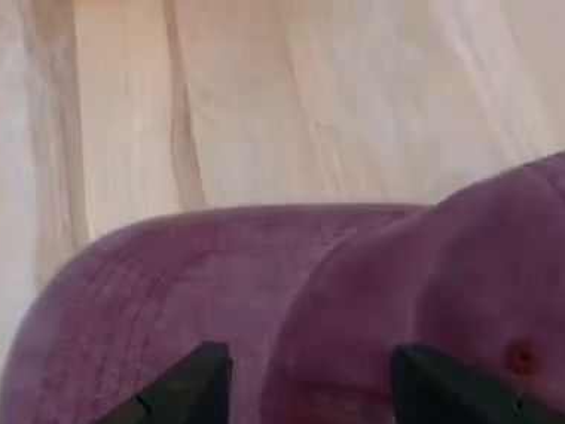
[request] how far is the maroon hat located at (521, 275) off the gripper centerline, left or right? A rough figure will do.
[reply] 2 in to the right.
